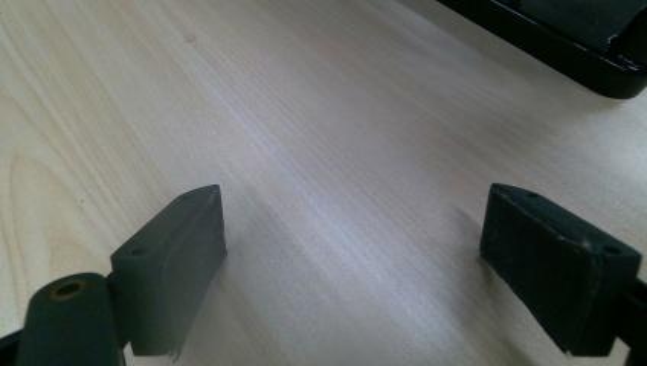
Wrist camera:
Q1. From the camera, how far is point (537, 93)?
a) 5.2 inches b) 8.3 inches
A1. a) 5.2 inches

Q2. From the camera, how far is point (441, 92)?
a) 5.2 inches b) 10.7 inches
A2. a) 5.2 inches

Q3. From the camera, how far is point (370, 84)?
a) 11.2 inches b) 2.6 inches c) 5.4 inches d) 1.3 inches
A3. c) 5.4 inches

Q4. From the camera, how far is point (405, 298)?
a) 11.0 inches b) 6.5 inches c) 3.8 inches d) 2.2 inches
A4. c) 3.8 inches

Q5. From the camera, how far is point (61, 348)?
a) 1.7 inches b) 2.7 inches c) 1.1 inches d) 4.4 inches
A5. a) 1.7 inches

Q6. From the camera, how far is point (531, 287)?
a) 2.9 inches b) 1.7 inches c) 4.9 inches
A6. a) 2.9 inches

